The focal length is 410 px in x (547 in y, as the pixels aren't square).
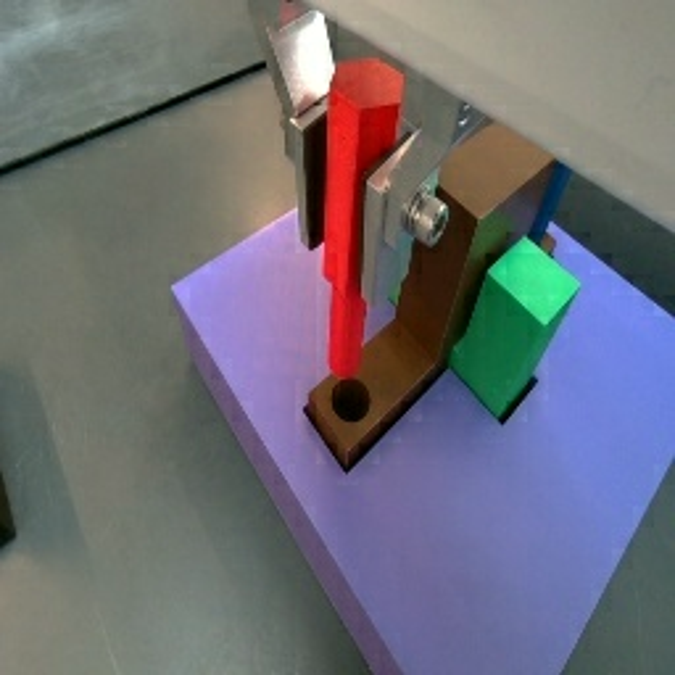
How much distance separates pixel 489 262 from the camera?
0.186 meters

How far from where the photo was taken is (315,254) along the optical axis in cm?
26.0

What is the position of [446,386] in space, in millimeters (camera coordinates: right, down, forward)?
(62, 19, 217)

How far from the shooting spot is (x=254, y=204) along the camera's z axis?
1.193 ft

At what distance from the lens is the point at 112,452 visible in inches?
9.76

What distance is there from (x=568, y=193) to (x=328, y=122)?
29.5 cm

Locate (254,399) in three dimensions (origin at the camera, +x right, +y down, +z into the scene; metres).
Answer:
(-0.038, 0.024, 0.208)

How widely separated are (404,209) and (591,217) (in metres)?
0.287

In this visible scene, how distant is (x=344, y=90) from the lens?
115 millimetres

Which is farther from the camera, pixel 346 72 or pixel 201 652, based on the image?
pixel 201 652

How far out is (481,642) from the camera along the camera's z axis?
0.525 ft

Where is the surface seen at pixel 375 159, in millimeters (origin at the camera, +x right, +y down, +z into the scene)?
(14, -41, 125)

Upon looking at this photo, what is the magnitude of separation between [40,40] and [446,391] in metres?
0.429

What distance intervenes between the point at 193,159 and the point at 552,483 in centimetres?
35.5

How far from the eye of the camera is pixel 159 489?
0.783ft

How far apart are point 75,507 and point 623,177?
0.269 m

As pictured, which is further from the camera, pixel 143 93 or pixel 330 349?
pixel 143 93

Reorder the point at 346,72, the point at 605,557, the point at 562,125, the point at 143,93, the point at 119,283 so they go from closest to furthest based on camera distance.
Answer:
the point at 562,125 < the point at 346,72 < the point at 605,557 < the point at 119,283 < the point at 143,93

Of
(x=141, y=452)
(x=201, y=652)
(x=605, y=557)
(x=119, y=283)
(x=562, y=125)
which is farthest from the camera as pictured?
(x=119, y=283)

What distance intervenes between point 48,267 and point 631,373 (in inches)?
15.76

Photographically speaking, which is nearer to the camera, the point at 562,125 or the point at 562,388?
the point at 562,125

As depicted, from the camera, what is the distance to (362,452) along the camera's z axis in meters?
0.198

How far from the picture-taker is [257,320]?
233mm
